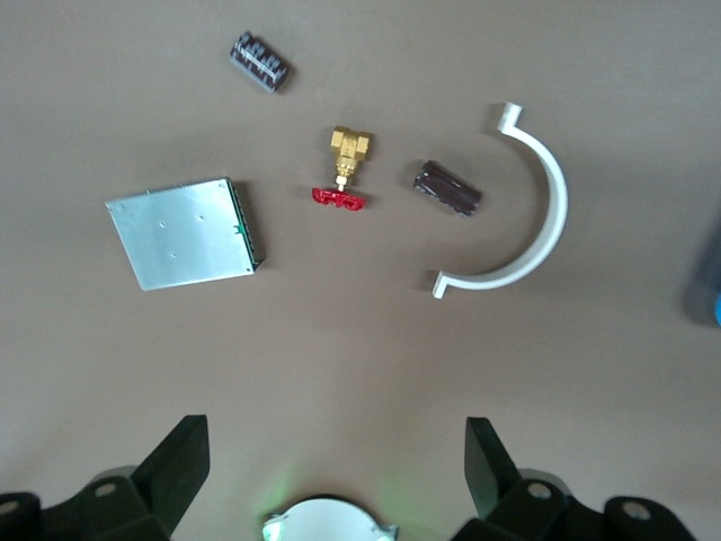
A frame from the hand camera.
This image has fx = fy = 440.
Input: Estimate depth: the dark brown capacitor at (447, 189). Report lengths in cm. No need to be exact.
Output: Estimated at 42 centimeters.
Input: Tell me how far into the scene the spot at pixel (701, 495) sits, measured from the camera. Report lengths in cm. No need to be exact.
Output: Looks like 56 centimeters.
Input: From where the camera sits, does the spot at pixel (625, 227) lie nearer than the spot at pixel (107, 462)?
Output: Yes
Input: Would you say the spot at pixel (487, 150) is behind the spot at pixel (533, 371), depth-wise, from the camera's view?
Output: No
